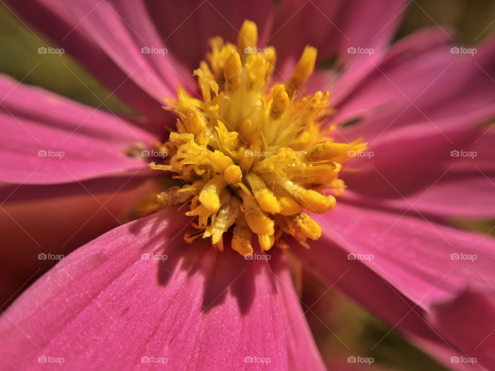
> the flower disc florets, width
Report lengths in cm.
Somewhere near 1.4 cm.
